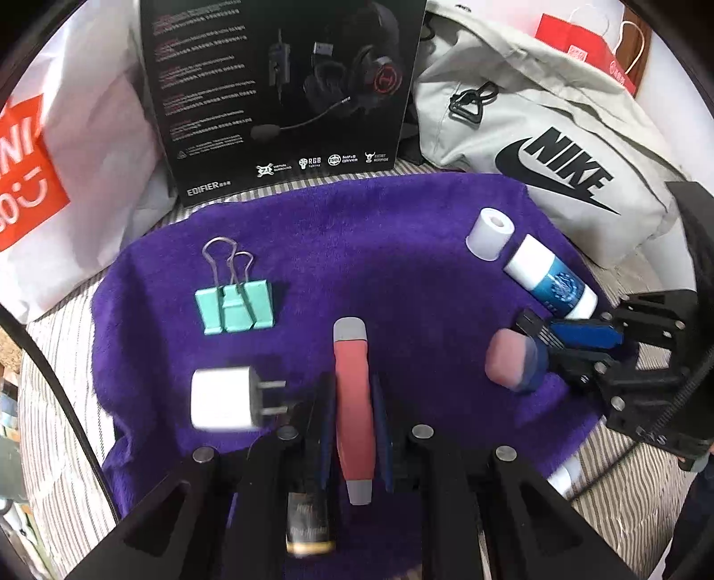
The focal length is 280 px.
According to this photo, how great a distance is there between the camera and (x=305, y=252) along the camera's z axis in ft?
0.58

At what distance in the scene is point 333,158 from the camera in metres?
0.22

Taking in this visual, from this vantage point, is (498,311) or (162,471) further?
(498,311)

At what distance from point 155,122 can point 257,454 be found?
22.4 centimetres

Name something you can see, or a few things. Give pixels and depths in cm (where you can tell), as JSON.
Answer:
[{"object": "purple towel", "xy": [401, 250], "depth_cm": 18.7}, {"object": "white charger plug", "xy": [223, 397], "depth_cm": 10.4}, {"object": "white shopping bag", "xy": [67, 156]}, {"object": "white-and-blue bottle", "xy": [551, 279], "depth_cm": 15.4}, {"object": "black headset box", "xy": [285, 98], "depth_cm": 15.6}, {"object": "black-and-gold battery", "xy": [308, 522], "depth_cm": 9.2}]

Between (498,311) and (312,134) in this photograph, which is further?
(312,134)

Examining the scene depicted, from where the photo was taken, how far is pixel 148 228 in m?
0.18

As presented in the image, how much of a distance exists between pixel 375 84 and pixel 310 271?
0.16 m

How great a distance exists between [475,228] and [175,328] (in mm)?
215

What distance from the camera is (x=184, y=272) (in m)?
0.15

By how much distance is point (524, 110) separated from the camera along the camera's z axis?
0.17 meters

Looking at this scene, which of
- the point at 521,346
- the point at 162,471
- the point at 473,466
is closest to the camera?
the point at 473,466

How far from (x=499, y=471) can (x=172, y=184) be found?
278mm

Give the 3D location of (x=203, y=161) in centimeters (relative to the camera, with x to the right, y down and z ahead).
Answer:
(-12.0, -12.0, 17.3)

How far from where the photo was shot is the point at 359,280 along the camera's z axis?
17.1 cm

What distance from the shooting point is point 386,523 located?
0.10 meters

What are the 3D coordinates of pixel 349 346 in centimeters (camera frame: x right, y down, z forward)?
(-0.2, 1.7, 12.6)

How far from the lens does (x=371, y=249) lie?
184mm
